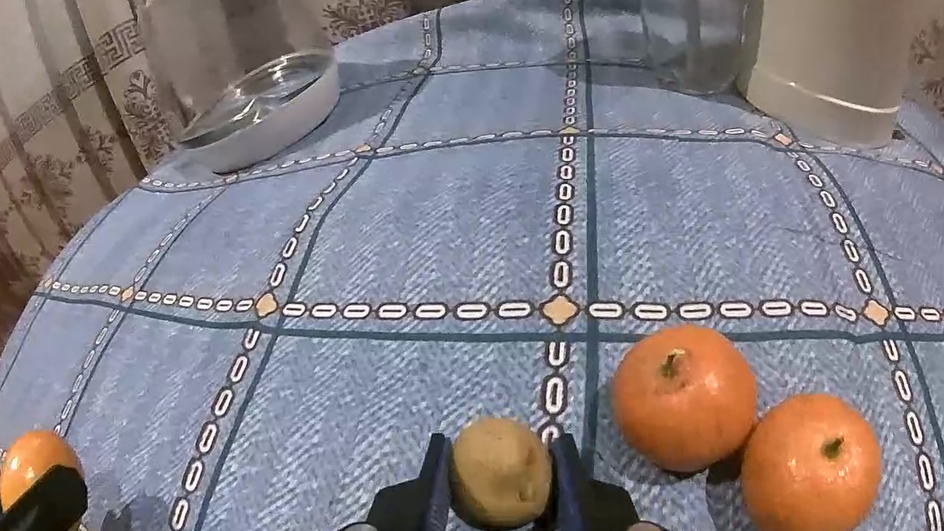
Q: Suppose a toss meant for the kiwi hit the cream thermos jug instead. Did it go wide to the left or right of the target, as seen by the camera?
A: Right
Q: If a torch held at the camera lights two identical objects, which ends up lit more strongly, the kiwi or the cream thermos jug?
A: The kiwi
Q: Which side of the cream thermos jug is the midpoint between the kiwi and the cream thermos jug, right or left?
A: Left
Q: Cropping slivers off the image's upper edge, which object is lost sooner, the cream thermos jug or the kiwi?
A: The cream thermos jug
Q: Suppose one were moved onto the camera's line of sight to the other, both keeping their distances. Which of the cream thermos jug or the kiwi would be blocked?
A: The cream thermos jug
